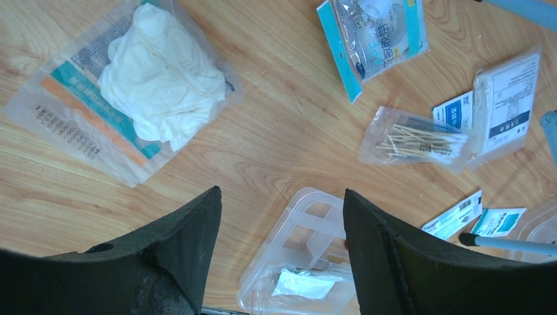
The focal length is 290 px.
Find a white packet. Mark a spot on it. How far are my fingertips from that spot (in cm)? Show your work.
Where the fingertips would meet: at (281, 193), depth ≈ 14.9 cm
White packet: at (406, 139), depth ≈ 29.1 cm
Ahead = object depth - fingertip depth = 29.1 - 14.9 = 14.2 cm
Right of the fingertips ≈ 12.8 cm
Down from the fingertips ≈ -3.9 cm
Straight-line distance = √(ahead² + right² + down²) = √(14.2² + 12.8² + (-3.9)²) = 19.5 cm
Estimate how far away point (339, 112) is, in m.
0.261
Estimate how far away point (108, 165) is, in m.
0.211
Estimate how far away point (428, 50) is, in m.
0.262
